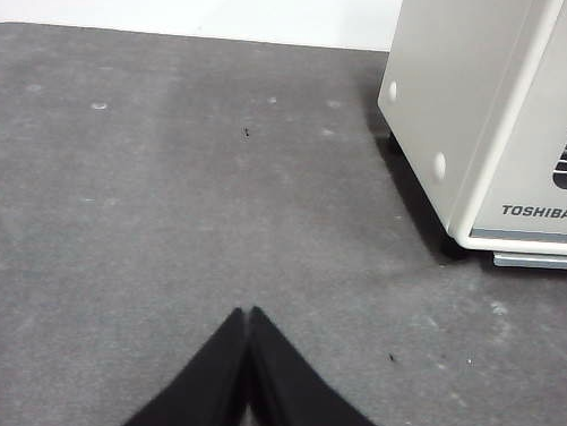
From the jaws, how far left or right is the TOSHIBA lettering located at column 534, row 212? Use a full sentence.
Taken left-right from the claw, the TOSHIBA lettering located at column 534, row 212 is located 0.164 meters right.
How far should the end effector advance along its axis to be level with the TOSHIBA lettering located at column 534, row 212? Use a full sentence.
Measured along the approach axis, the fingertips are short of the TOSHIBA lettering located at column 534, row 212 by 0.171 meters.
